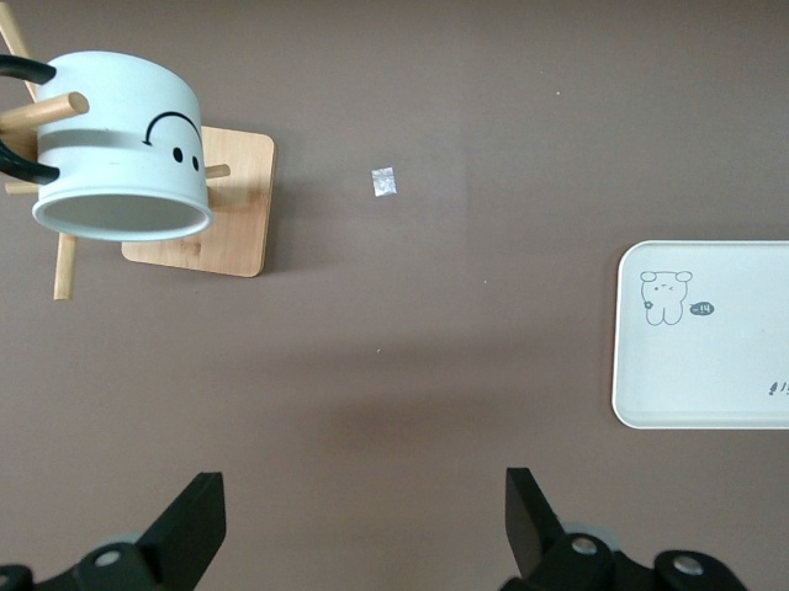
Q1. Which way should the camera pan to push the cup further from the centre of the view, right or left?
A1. right

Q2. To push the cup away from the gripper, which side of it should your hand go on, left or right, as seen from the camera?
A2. right

